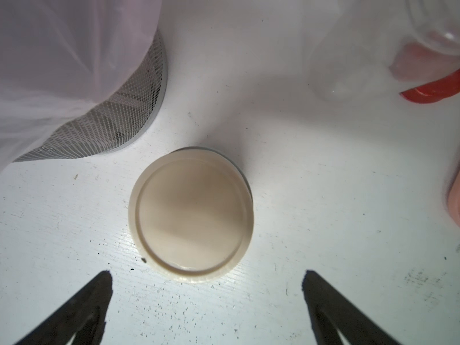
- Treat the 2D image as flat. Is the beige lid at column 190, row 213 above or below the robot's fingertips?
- above
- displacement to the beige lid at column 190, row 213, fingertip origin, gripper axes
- 1.0cm to the left, then 1.1cm up, then 3.5cm forward
